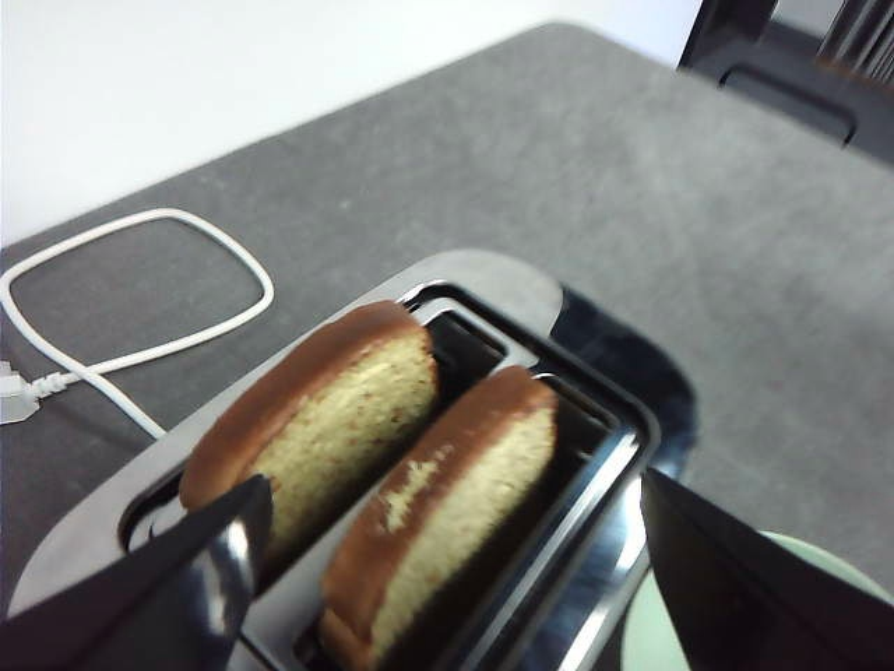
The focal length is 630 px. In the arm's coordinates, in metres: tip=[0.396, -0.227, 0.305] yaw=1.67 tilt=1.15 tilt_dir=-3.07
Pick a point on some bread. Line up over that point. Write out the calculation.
Bread: pixel (472, 467)
Where the gripper would land: (440, 663)
Error right in the image ≈ 0.007 m
Error up in the image ≈ 0.040 m
Image right, in the arm's axes = (cos(yaw), sin(yaw)) = (cos(1.67), sin(1.67)) = (-0.099, 0.995)
Image up, in the arm's axes = (-sin(yaw), cos(yaw)) = (-0.995, -0.099)
Move = error right · image right + error up · image up = 0.007 · (-0.099, 0.995) + 0.040 · (-0.995, -0.099) = (-0.040, 0.003) m
Goal = tip + move = (0.396, -0.227) + (-0.040, 0.003) = (0.356, -0.224) m
Length of the move = √((-0.040)² + 0.003²) = 0.040 m
Lined up before the move (within 0.02 m)? 0.040 ≥ 0.02, so no
